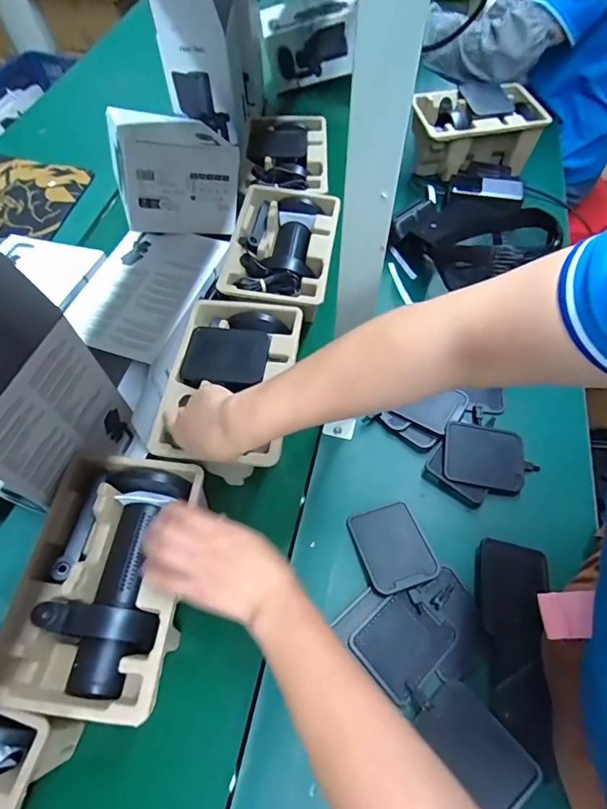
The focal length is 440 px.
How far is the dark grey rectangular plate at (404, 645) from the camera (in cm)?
46.9
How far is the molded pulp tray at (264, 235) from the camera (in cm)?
65.6
